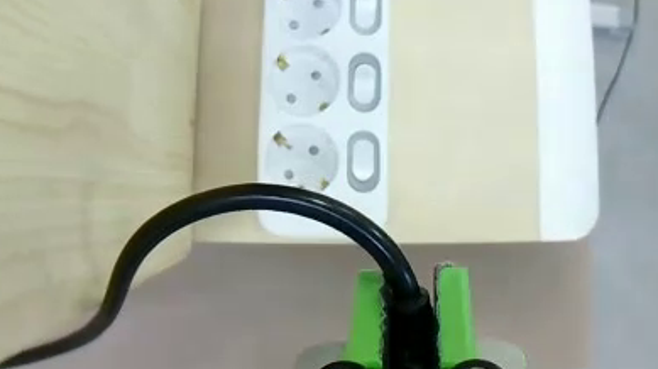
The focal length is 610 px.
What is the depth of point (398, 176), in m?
0.364
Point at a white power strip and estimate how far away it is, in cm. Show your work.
Location: (323, 117)
Endpoints: (263, 70), (388, 72)
Apparent span = √((388 − 263)² + (72 − 70)²) = 125 px
Real span ≈ 6.8 cm
Distance = focal length × real span ÷ apparent span = 610 × 6.8 ÷ 125 = 33.2 cm
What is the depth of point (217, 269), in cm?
39.2
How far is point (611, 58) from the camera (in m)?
1.439
